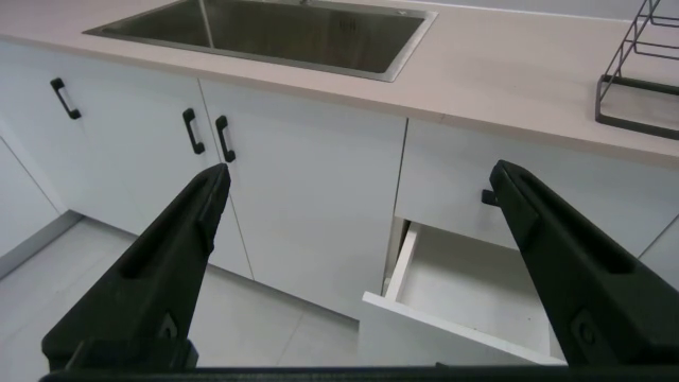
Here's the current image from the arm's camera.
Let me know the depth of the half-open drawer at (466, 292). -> Its depth is about 0.729 m.
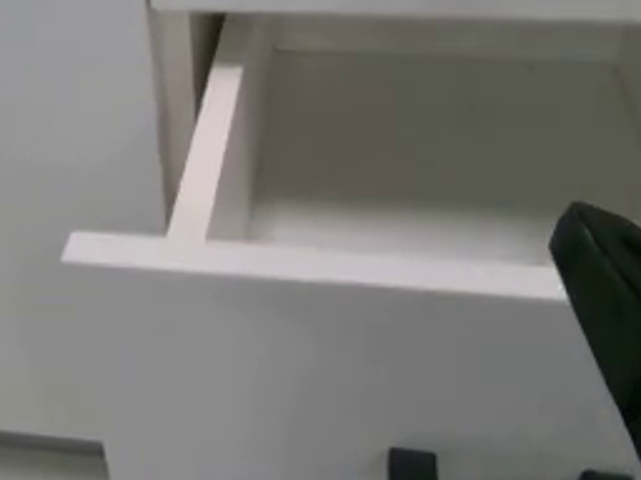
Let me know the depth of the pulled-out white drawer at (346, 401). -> Its depth is about 0.331 m.
